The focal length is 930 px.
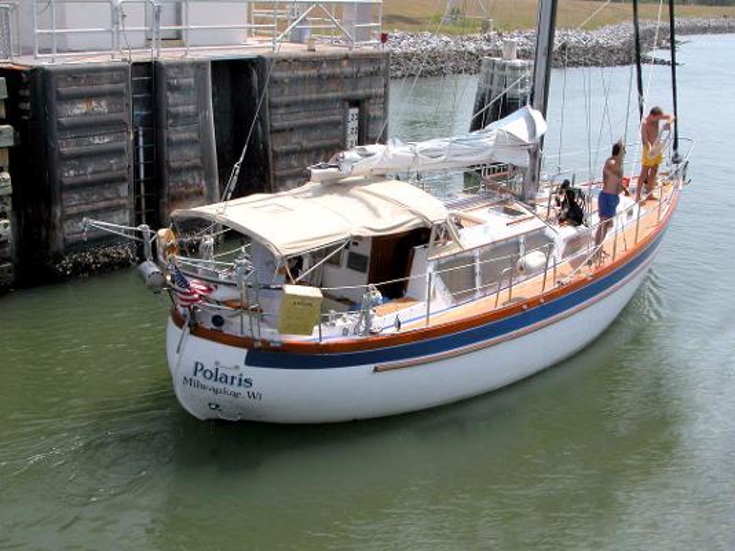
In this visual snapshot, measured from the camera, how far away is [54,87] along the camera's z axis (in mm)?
15201

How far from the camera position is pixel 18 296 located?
15.3 metres

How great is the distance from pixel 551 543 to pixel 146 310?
26.4 ft

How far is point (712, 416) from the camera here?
12.8 m

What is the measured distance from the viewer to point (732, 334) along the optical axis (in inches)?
610

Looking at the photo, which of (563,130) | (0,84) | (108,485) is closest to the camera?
(108,485)

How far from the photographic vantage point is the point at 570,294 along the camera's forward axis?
42.9 ft

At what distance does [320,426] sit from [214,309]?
205 cm

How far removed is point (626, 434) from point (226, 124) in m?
10.6

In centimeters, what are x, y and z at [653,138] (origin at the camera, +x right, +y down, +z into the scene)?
(508, -244, 1668)

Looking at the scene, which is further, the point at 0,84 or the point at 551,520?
the point at 0,84

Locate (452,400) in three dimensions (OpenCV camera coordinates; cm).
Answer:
(111, 164, 1224)

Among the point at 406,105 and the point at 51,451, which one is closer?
the point at 51,451

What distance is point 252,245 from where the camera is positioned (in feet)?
39.4

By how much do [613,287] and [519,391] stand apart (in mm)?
2493

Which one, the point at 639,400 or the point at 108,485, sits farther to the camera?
the point at 639,400

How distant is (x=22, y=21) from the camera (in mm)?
18093

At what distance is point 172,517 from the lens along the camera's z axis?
998cm

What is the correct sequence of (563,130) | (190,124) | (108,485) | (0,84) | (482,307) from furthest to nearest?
1. (563,130)
2. (190,124)
3. (0,84)
4. (482,307)
5. (108,485)

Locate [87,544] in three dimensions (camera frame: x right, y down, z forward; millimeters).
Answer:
(-2863, 2750, 9466)

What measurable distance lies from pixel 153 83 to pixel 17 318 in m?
5.06

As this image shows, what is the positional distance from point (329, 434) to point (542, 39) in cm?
712

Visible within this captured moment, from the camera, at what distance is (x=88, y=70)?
15.6 m
